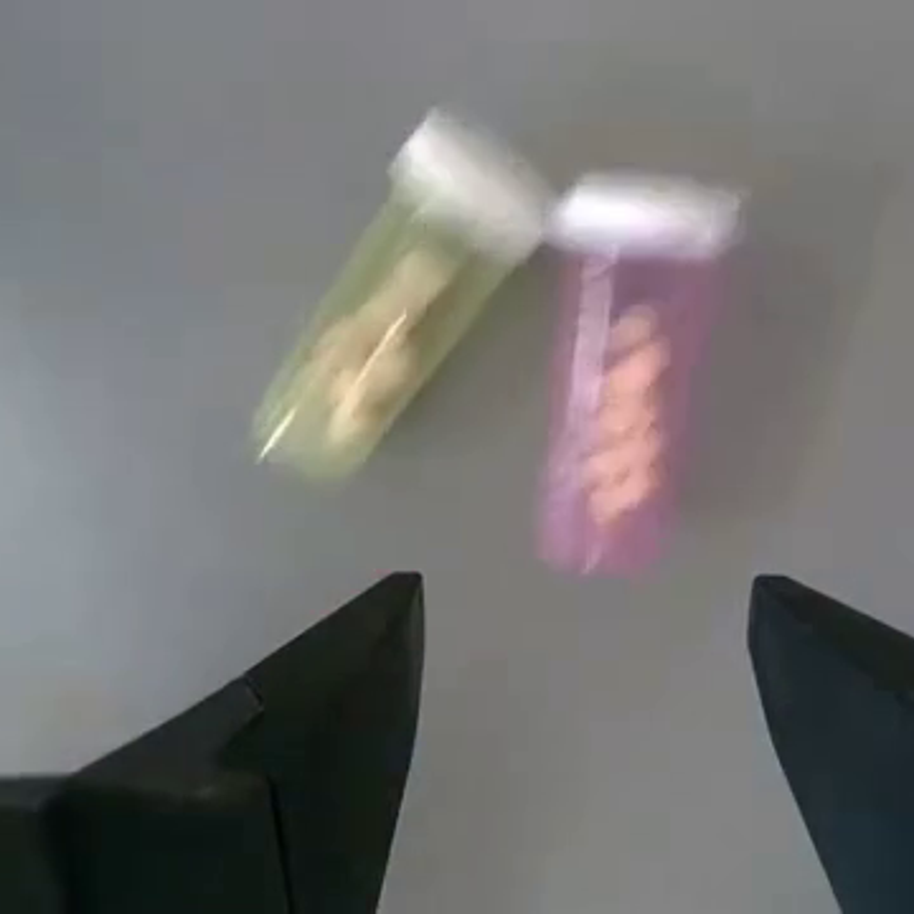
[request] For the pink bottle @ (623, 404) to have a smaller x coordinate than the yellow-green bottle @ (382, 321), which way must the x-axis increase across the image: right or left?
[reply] left
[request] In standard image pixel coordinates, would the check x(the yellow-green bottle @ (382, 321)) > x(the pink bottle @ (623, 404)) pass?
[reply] no
